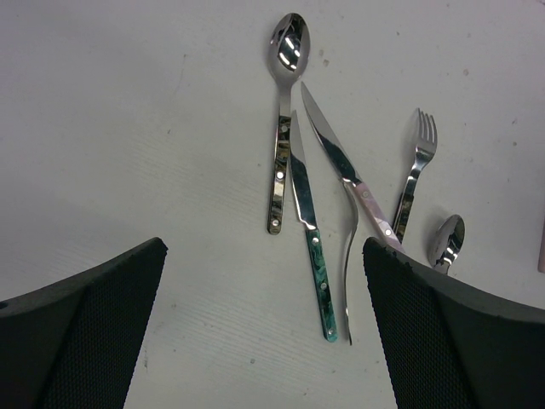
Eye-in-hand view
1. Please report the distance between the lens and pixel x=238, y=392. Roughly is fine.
31 cm
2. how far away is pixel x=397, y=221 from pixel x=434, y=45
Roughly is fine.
21 cm
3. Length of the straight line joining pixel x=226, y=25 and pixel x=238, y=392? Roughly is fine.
35 cm
